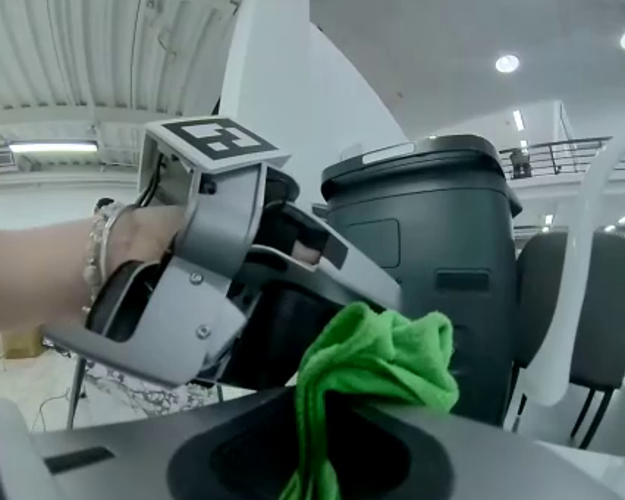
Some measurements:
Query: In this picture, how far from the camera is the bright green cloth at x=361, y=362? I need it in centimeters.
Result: around 8.5 cm
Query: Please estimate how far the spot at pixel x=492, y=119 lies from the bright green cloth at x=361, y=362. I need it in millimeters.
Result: around 6445 mm
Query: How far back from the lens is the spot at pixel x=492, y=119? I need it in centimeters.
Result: around 395.6 cm
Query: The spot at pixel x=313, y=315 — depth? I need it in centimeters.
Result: around 12.5 cm
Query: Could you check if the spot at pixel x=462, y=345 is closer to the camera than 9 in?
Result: no
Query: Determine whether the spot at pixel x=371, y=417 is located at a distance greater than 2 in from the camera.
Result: yes
